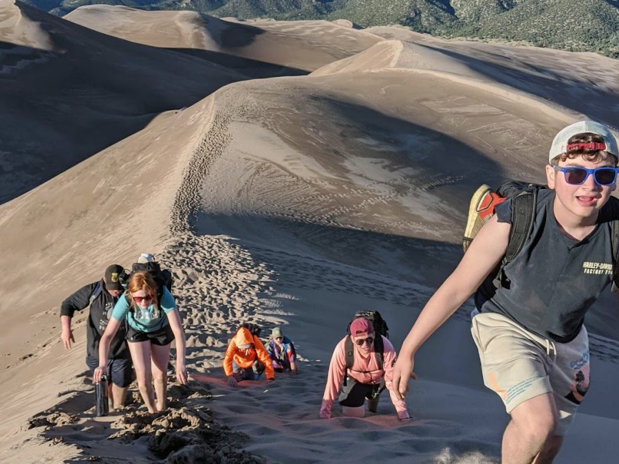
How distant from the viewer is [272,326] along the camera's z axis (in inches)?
328

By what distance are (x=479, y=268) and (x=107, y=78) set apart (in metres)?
34.1

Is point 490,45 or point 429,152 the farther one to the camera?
point 490,45

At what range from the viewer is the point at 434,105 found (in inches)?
962

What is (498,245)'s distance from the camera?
9.06ft

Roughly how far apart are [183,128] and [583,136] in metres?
18.3

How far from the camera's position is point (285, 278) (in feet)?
34.1

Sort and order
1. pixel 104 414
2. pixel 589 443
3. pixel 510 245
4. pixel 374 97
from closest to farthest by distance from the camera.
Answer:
pixel 510 245, pixel 589 443, pixel 104 414, pixel 374 97

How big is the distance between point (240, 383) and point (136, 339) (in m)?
1.66

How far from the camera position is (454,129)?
22.5 metres

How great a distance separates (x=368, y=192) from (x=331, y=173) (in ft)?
3.40

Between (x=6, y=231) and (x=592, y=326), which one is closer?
(x=592, y=326)

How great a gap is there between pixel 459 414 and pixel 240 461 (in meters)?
1.87

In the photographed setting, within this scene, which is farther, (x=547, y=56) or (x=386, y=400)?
(x=547, y=56)

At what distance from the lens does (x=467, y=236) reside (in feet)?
9.95

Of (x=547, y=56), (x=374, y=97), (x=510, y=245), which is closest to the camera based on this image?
(x=510, y=245)

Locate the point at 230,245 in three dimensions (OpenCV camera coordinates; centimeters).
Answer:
(-120, 20, 1149)

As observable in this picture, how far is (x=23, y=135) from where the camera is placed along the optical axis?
1069 inches

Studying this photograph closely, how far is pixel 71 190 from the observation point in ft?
60.4

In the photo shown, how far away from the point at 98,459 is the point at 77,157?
24227 mm

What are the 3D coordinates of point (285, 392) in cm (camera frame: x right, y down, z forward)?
(-21, 136, 640)

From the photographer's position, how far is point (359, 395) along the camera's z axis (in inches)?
205

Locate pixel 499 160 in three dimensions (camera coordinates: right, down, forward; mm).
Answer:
(5220, -1964, 20776)
